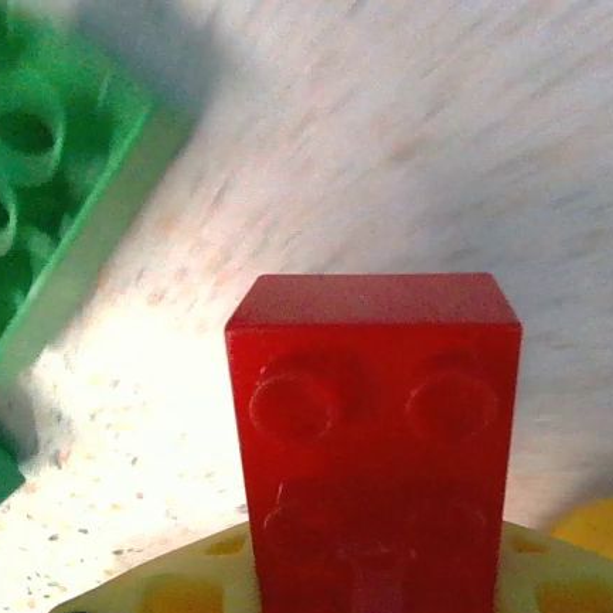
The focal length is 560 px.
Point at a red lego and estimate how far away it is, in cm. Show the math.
Position in the image: (374, 382)
Endpoints: (245, 477), (506, 477)
Span in pixels = 506 - 245 = 261 px
Real span ~ 2.9 cm
Depth = focal length * real span / span in pixels = 560 * 2.9 / 261 = 6.2 cm
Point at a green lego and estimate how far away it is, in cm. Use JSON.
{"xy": [44, 147], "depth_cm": 9.1}
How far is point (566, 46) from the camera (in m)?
0.099
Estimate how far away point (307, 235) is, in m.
0.111
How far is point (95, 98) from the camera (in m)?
0.091
